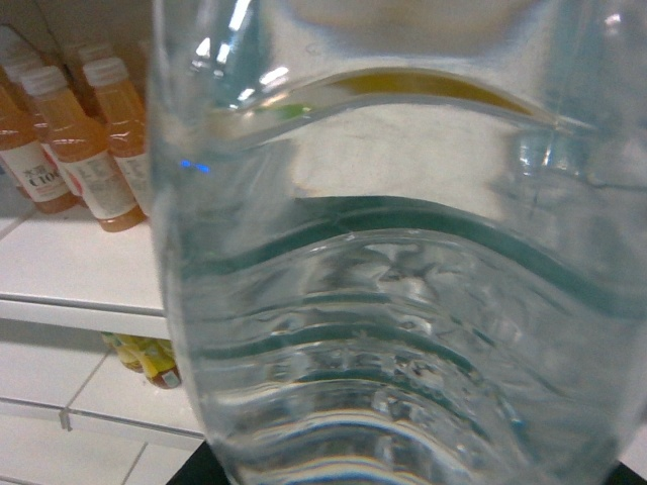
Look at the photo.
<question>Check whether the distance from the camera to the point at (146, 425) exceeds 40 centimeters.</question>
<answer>Yes.</answer>
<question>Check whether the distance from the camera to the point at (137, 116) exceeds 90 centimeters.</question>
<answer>No.</answer>
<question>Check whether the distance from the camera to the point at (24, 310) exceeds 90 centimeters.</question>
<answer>No.</answer>
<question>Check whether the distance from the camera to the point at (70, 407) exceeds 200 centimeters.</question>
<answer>No.</answer>
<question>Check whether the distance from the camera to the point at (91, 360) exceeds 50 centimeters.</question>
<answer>Yes.</answer>
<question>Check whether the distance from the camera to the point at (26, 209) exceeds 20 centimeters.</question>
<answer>Yes.</answer>
